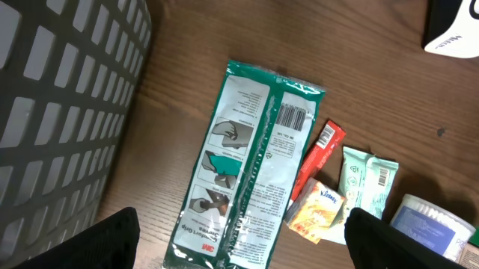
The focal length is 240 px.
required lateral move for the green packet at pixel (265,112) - right
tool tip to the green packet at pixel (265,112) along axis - 23 centimetres
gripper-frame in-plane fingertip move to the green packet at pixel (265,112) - right by 3 centimetres; down by 4 centimetres
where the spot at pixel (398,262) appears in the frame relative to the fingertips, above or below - below
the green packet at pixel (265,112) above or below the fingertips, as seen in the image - above
